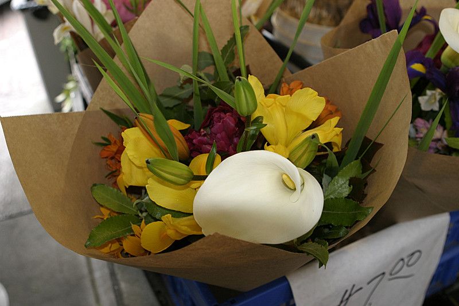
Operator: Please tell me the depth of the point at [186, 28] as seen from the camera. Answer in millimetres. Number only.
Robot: 530
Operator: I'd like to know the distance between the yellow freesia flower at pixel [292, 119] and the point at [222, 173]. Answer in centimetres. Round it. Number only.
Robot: 10
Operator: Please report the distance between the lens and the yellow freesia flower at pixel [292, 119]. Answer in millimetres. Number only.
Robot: 434
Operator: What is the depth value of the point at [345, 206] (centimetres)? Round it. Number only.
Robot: 42
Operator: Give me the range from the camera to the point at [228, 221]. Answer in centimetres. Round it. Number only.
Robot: 37
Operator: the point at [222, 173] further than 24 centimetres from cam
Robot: yes
